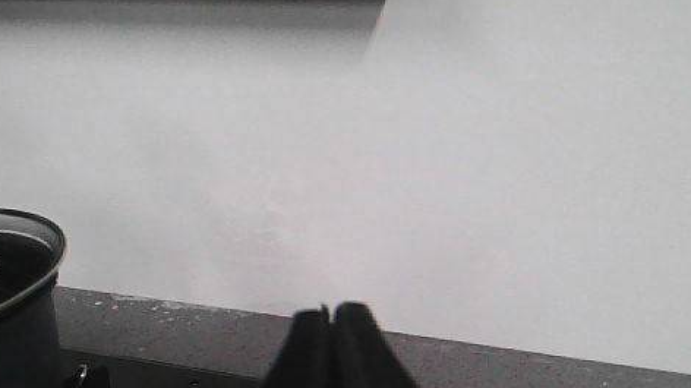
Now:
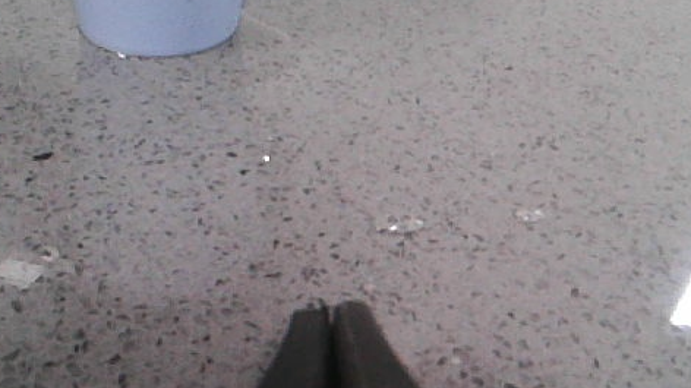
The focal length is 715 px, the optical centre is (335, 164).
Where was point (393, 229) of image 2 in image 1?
out of view
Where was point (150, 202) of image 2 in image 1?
out of view
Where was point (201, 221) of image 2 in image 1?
out of view
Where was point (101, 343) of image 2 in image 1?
out of view
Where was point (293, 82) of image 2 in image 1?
out of view
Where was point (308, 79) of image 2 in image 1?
out of view
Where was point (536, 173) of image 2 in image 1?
out of view
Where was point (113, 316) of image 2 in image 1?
out of view
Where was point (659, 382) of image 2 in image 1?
out of view
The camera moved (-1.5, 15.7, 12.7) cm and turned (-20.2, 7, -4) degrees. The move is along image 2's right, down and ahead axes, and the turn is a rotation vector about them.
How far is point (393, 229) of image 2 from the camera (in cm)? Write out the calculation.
Match in image 1: out of view, so can't triangulate
Depth by eye ~ 18.8 cm
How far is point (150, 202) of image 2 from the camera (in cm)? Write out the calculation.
Match in image 1: out of view, so can't triangulate
Depth by eye ~ 18.6 cm
